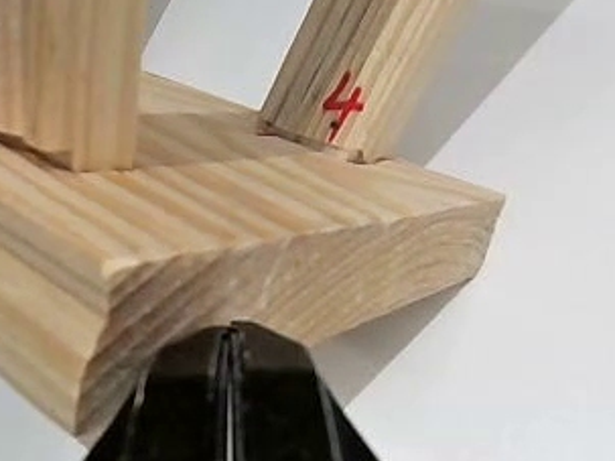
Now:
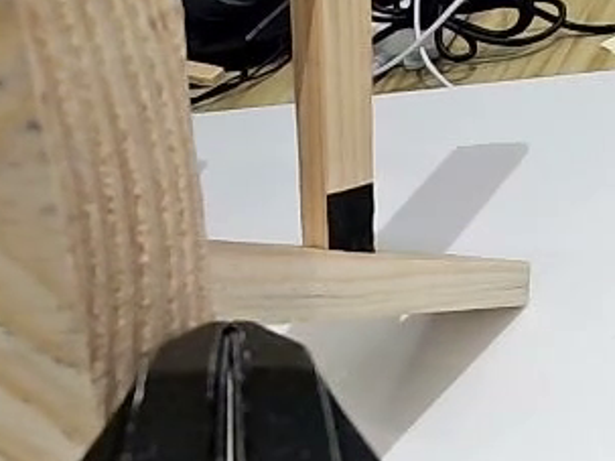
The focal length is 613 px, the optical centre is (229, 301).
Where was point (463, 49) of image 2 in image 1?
out of view
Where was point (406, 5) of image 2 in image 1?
out of view
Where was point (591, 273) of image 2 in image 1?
out of view
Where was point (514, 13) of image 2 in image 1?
out of view
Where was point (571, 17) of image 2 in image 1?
out of view
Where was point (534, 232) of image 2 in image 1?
out of view
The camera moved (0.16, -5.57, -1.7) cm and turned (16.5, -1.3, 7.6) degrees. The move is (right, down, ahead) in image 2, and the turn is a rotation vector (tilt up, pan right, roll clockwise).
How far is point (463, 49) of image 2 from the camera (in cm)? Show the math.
In image 1: out of view, so can't triangulate
Depth by eye: about 44.6 cm
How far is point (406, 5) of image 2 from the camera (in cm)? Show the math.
In image 1: out of view, so can't triangulate
Depth by eye: about 46.0 cm
